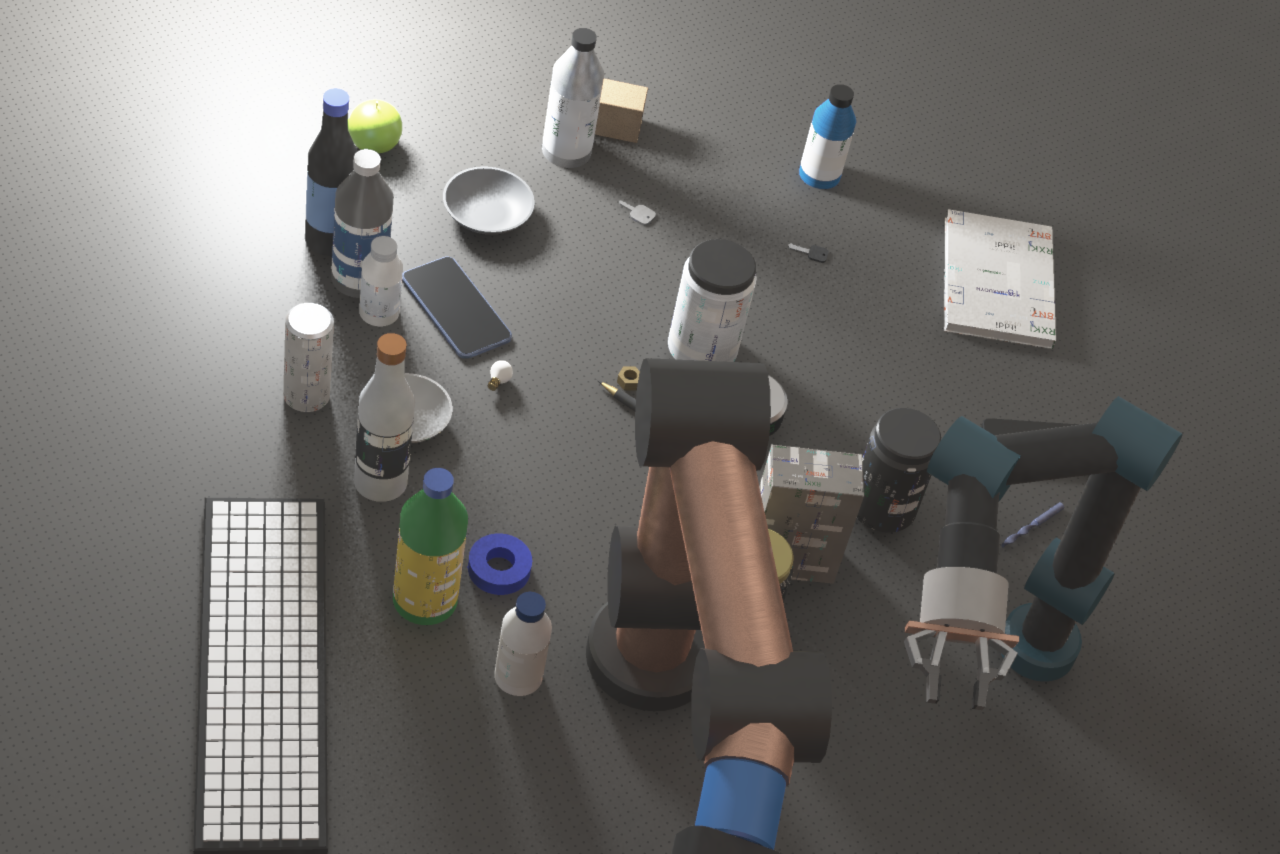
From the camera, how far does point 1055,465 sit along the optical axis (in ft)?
7.259

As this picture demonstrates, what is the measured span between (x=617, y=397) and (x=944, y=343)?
0.430 metres

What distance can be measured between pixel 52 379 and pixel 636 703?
2.520 ft

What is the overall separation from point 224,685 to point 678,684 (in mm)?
470

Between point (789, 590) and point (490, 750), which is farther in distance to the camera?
point (789, 590)

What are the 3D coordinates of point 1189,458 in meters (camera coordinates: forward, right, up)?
(2.749, 0.661, -0.038)

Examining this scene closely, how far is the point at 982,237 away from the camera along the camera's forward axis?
2.920m

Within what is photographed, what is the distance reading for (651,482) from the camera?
223.3 cm

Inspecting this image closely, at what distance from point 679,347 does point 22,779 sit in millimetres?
911

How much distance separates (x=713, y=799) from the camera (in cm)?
207.2

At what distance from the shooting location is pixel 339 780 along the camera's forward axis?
2309 mm

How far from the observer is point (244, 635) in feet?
7.832

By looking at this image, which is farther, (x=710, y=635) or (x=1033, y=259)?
(x=1033, y=259)

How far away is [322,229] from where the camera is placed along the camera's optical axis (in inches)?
107.56

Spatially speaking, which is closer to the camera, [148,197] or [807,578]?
[807,578]

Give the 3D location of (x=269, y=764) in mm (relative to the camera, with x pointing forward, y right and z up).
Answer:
(2291, -371, -338)

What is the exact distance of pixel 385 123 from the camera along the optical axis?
2844 millimetres

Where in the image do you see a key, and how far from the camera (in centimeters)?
(812, 252), 287.9 centimeters
